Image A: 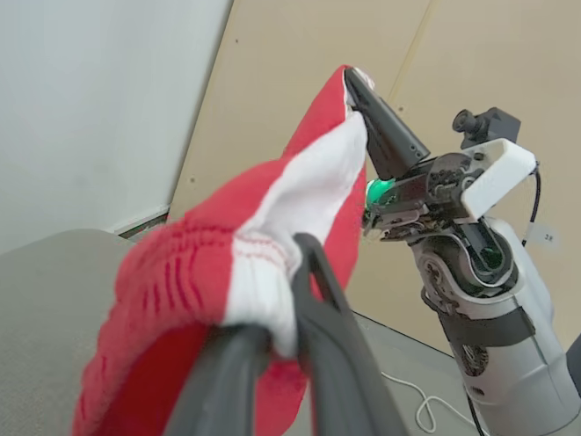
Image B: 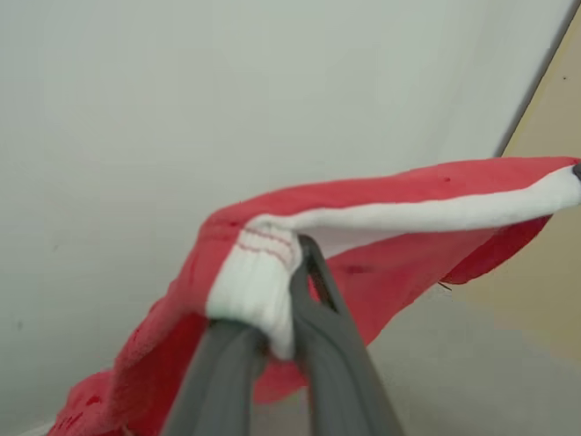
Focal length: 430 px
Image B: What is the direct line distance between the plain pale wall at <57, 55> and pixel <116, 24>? The Euclidean distance from the plain pale wall at <57, 55> to pixel <116, 24> measures 49 millimetres.
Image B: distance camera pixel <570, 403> Pixel <570, 403> sits 504 millimetres from the camera.
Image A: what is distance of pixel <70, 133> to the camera Measured from the camera, pixel <70, 133> is 826 millimetres away.
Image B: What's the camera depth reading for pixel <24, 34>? The camera is separated from pixel <24, 34> by 266 millimetres.
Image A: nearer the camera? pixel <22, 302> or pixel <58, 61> For pixel <22, 302> versus pixel <58, 61>, closer to the camera is pixel <22, 302>.
